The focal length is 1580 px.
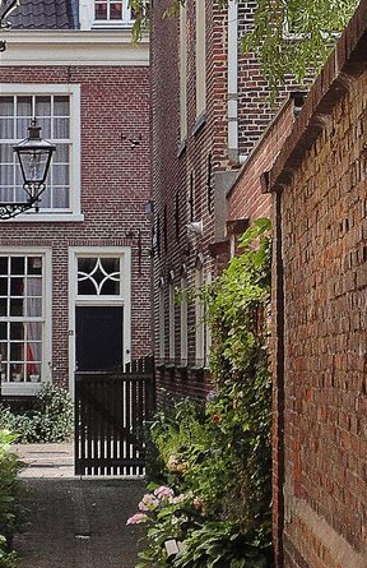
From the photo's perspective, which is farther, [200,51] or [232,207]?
[200,51]

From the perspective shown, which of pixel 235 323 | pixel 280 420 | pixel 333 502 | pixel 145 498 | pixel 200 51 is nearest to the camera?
pixel 333 502

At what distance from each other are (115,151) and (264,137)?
22.8 meters

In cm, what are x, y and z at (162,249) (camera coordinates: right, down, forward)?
(-37, -60, 2778)

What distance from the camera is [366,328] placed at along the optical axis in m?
5.16

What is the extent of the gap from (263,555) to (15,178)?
25.1 m

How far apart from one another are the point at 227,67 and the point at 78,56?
17436 millimetres

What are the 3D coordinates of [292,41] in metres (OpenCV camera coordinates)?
(0.93, -2.06, 13.40)

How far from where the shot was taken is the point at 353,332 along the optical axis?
18.1 ft

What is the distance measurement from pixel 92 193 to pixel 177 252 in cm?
1009

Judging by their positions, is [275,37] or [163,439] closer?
[275,37]

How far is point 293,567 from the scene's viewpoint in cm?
799

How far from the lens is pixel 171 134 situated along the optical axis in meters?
25.1

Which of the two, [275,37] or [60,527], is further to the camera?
[60,527]

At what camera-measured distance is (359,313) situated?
17.5 ft

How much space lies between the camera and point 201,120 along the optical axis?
18.7 m

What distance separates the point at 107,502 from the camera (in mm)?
18505

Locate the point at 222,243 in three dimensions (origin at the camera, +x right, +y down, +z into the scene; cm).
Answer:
(40, -42, 1644)

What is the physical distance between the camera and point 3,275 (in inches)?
1315

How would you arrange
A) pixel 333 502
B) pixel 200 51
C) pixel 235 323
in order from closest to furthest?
pixel 333 502, pixel 235 323, pixel 200 51

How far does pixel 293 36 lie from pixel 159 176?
1451 centimetres

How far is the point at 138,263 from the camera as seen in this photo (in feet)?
110

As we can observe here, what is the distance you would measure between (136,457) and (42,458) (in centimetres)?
459
